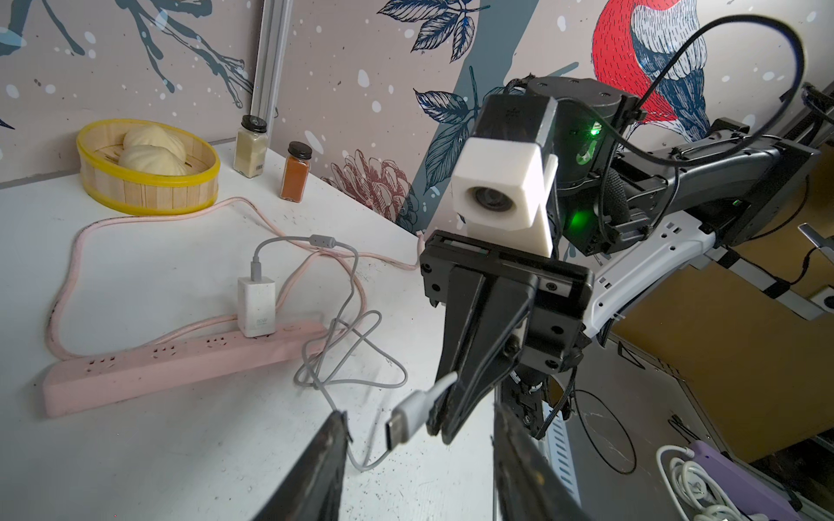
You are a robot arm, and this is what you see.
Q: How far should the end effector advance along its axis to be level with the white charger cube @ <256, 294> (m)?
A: The approach depth from the fingertips to the white charger cube @ <256, 294> is about 0.206 metres.
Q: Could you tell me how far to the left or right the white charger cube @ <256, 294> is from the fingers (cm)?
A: The lateral move that lines the hand up with the white charger cube @ <256, 294> is 17.3 centimetres left.
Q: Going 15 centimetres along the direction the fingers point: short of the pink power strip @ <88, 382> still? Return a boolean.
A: false
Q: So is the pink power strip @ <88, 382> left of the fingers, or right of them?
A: The pink power strip @ <88, 382> lies to the gripper's left.
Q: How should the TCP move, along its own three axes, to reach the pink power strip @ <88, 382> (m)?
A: The hand-frame displacement from the fingertips to the pink power strip @ <88, 382> is 0.265 metres left, 0.106 metres down and 0.105 metres forward.
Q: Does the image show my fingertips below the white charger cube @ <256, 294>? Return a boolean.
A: True.
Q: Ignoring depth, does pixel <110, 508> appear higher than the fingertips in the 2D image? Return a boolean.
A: False.
